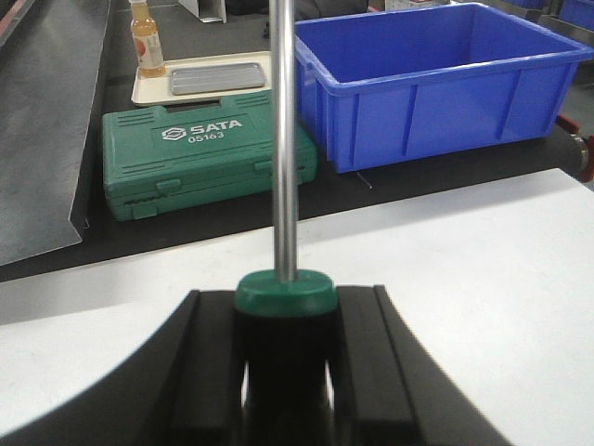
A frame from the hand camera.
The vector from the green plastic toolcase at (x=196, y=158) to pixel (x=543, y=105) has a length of 63.1 cm.
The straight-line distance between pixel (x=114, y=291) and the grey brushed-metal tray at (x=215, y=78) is 66.1 cm.
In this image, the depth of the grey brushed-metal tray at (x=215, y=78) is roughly 115.7 cm.
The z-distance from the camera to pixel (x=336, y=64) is 103.5 cm.
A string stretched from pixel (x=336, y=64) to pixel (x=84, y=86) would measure 55.0 cm.
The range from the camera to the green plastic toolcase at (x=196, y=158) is 74.2 cm.
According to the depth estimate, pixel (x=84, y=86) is 99.3 cm from the camera.
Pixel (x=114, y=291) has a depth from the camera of 67.1 cm.
